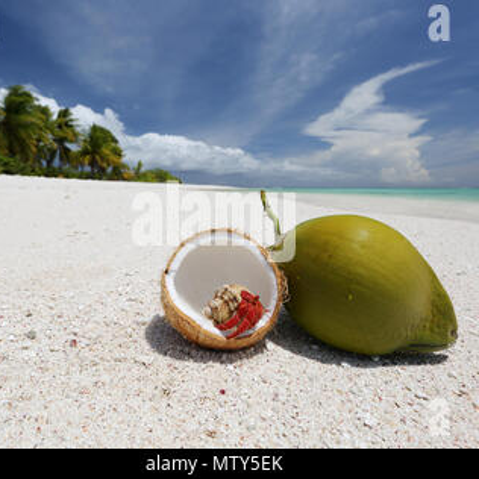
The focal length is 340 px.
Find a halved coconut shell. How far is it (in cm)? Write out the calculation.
Pixel: (216, 273)
Edges: (162, 302), (278, 269)
Span in pixels = √((278 - 162)² + (302 - 269)²) = 121 px
Actual span ≈ 12.3 cm
Depth = focal length · actual span / span in pixels = 340 · 12.3 / 121 = 34.6 cm
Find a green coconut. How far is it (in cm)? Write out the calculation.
Pixel: (363, 287)
Edges: (264, 206), (455, 340)
Span in pixels = √((455 - 264)² + (340 - 206)²) = 233 px
Actual span ≈ 20.9 cm
Depth = focal length · actual span / span in pixels = 340 · 20.9 / 233 = 30.5 cm
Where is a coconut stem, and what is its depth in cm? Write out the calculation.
Pixel: (272, 217)
Edges: (261, 190), (281, 240)
Span in pixels = √((281 - 261)² + (240 - 190)²) = 54 px
Actual span ≈ 5.8 cm
Depth = focal length · actual span / span in pixels = 340 · 5.8 / 54 = 36.5 cm
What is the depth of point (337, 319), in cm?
30.9
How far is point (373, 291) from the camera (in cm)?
29.7
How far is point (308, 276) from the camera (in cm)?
31.9
